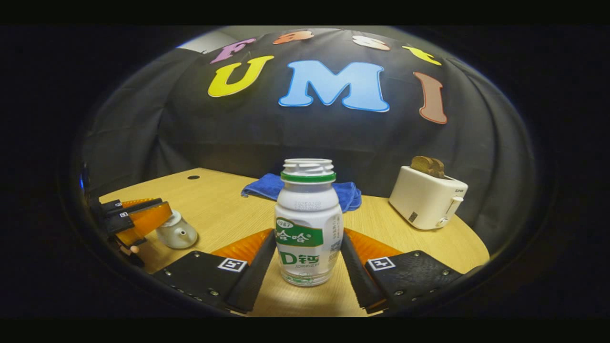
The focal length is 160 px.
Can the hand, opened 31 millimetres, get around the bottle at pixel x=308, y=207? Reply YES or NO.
NO
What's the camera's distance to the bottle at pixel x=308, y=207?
110 millimetres from the camera.
